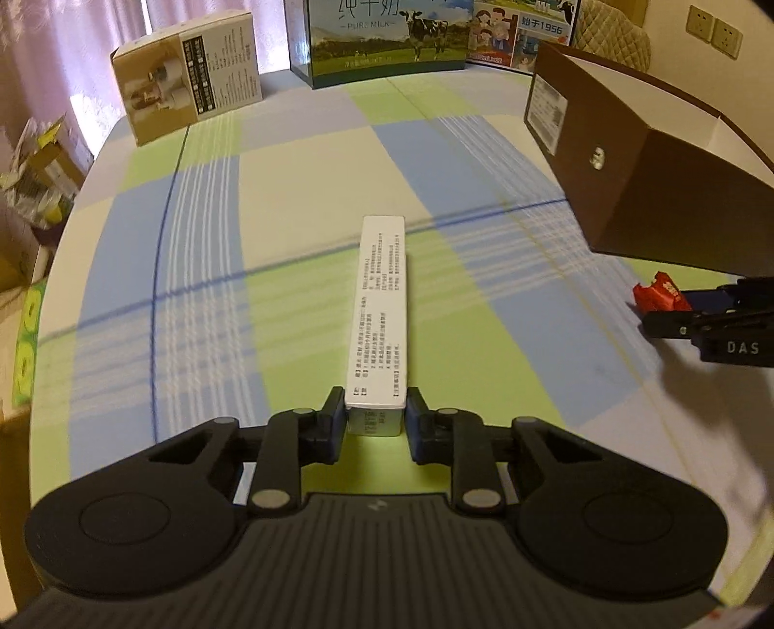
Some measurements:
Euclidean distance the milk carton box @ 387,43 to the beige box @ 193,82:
10.9 inches
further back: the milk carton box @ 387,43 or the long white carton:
the milk carton box
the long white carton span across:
1.0 inches
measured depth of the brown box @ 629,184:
7.9 inches
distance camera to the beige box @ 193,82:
13.4 inches
